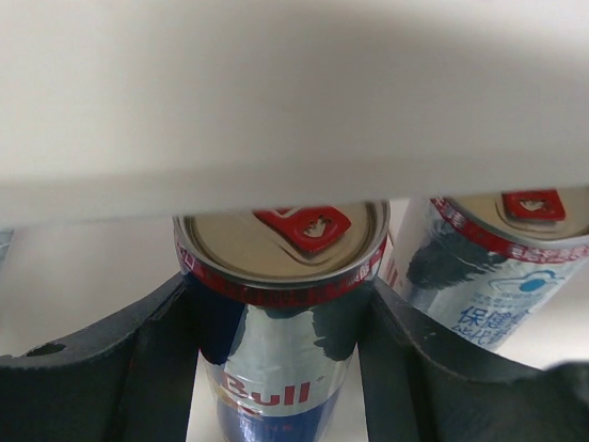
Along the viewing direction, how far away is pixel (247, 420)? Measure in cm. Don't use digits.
fourteen centimetres
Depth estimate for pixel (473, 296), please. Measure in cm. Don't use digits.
twelve centimetres
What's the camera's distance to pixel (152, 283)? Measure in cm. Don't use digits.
twenty-four centimetres
